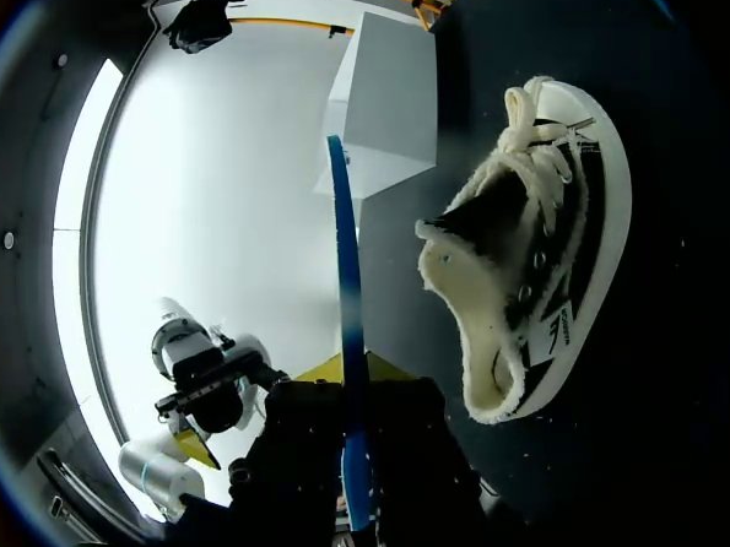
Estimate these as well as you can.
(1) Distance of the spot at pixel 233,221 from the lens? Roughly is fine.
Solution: 82 centimeters or so.
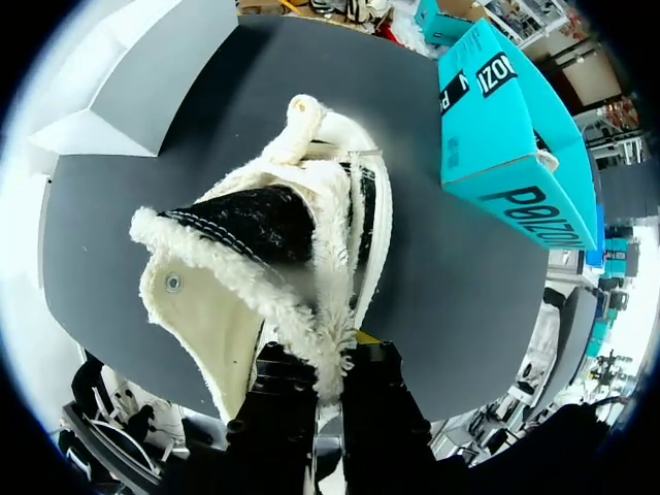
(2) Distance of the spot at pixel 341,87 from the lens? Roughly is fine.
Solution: 24 centimeters or so.
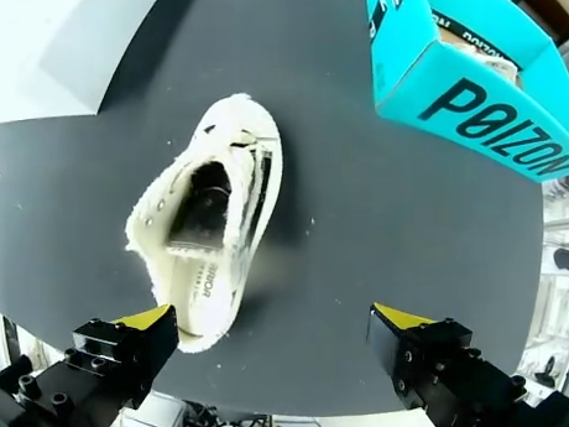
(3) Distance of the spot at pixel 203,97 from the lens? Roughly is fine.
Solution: 30 centimeters or so.
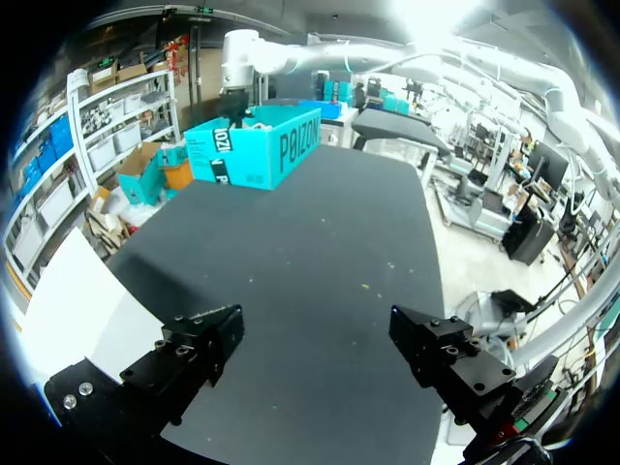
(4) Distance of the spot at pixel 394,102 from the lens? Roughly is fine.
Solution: 219 centimeters or so.
